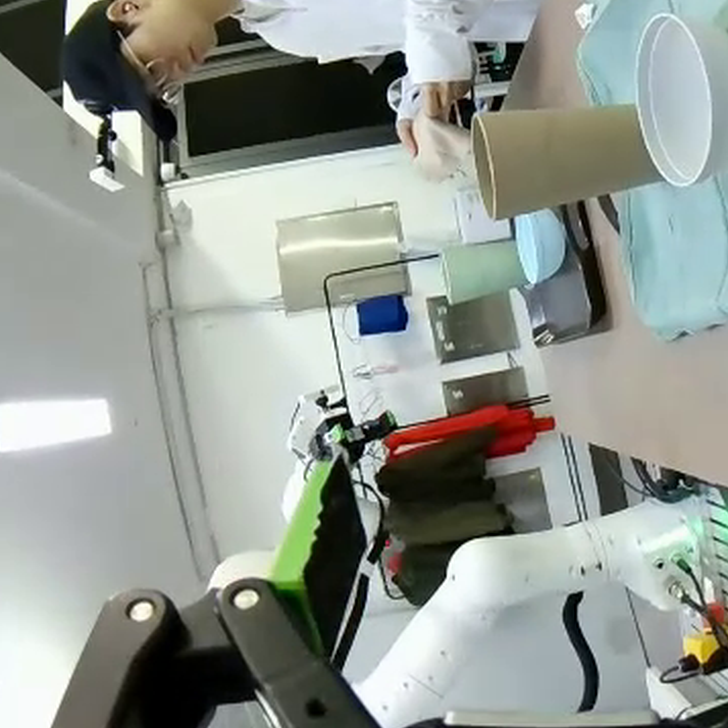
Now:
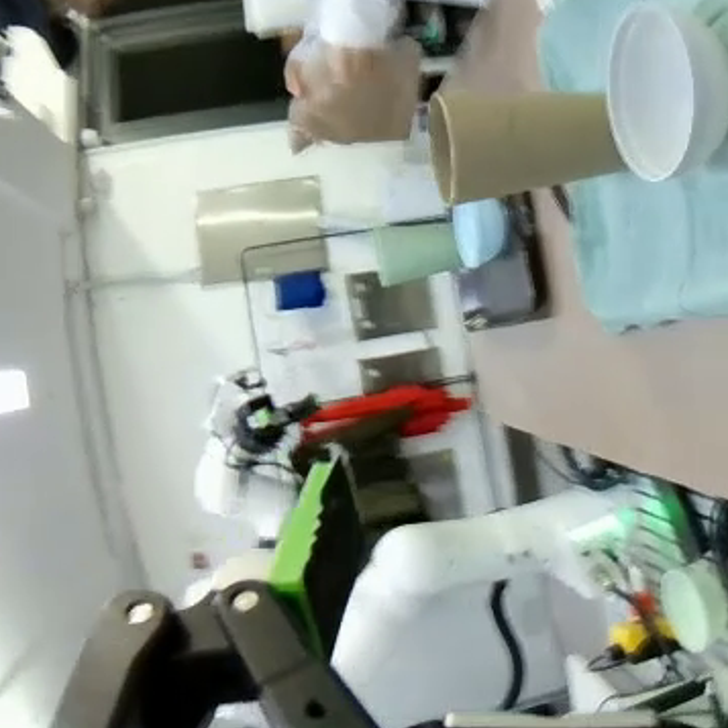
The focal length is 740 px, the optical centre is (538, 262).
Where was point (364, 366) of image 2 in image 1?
[448, 387]
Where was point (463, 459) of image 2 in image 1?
[551, 479]
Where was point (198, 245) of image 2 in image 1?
[281, 273]
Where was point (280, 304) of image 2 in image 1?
[363, 329]
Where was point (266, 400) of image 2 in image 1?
[343, 418]
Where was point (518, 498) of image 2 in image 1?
[600, 514]
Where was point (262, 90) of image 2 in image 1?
[333, 121]
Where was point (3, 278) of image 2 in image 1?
[85, 309]
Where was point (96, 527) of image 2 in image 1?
[182, 550]
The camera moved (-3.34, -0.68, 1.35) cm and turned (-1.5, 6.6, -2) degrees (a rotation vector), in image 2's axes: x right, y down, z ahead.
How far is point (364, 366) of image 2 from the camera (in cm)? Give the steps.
Match in image 1: (448, 387)
Lens distortion: small
Corrected for the turn = (448, 387) rotated by (1.5, -6.6, 2) degrees = (356, 365)
Disparity in x = 356 - 364 = -8 px, too small to triangulate
Depth by eye ≈ 462.3 cm
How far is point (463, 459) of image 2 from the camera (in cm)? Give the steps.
Match in image 1: (551, 479)
Lens distortion: small
Corrected for the turn = (551, 479) rotated by (1.5, -6.6, 2) degrees = (459, 458)
Disparity in x = 459 - 463 = -4 px, too small to triangulate
Depth by eye ≈ 470.7 cm
